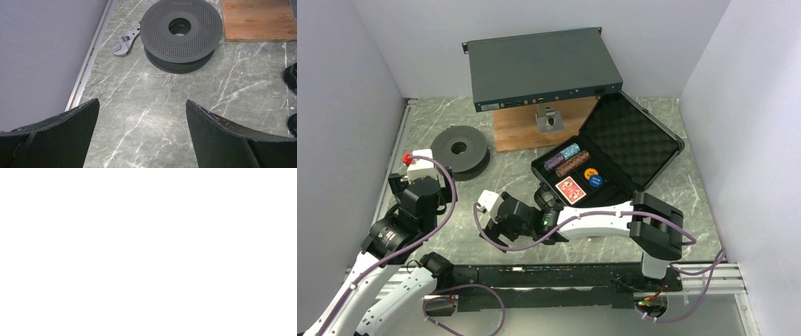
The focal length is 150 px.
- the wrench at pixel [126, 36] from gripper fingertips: 340 millimeters
